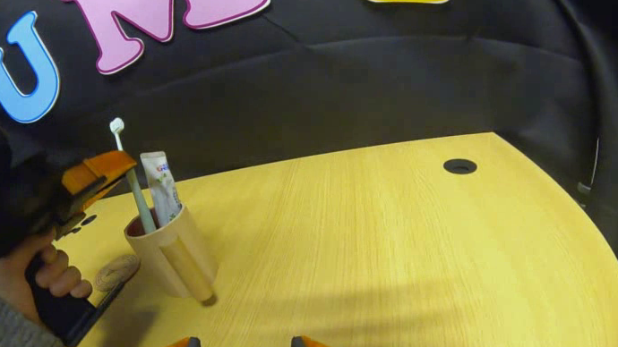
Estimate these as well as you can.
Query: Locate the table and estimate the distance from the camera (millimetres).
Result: <400, 267>, 251 mm
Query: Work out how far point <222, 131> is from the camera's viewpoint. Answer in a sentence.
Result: Point <222, 131> sits 553 mm from the camera.
